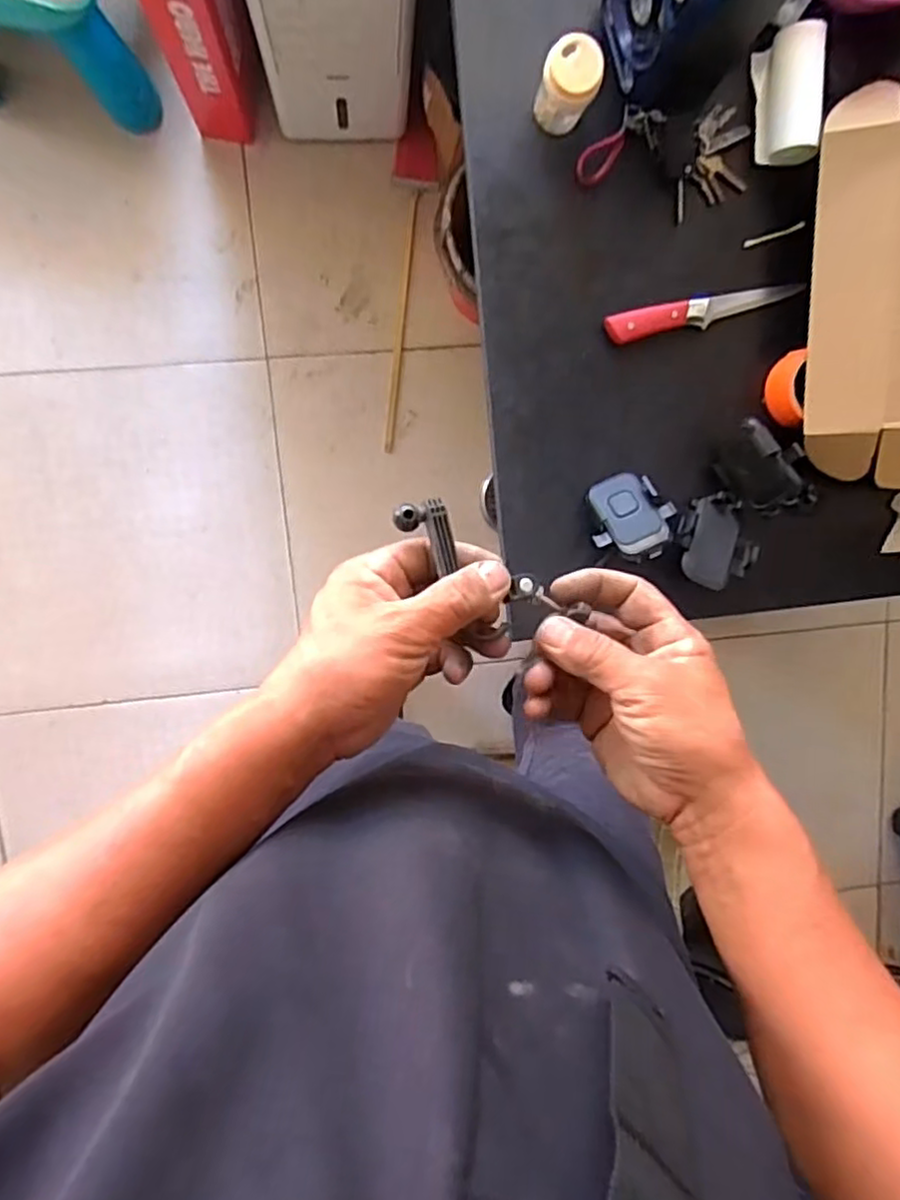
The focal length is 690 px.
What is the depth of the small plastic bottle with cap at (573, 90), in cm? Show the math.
Edges: (585, 33), (551, 136)
True size across the line of sight ≈ 11.3 cm
Size in the image = √((585 − 551)² + (136 − 33)²) = 108 px
Depth = focal length × true size ÷ size in the image = 690 × 11.3 ÷ 108 = 72.2 cm
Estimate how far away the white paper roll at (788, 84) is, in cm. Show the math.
Edges: (796, 21), (790, 167)
True size across the line of sight ≈ 15.8 cm
Size in the image = √((796 − 790)² + (167 − 21)²) = 146 px
Depth = focal length × true size ÷ size in the image = 690 × 15.8 ÷ 146 = 74.7 cm
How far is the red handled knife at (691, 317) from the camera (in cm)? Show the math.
Edges: (603, 329), (802, 292)
True size across the line of sight ≈ 23.5 cm
Size in the image = √((802 − 603)² + (329 − 292)²) = 202 px
Depth = focal length × true size ÷ size in the image = 690 × 23.5 ÷ 202 = 80.3 cm
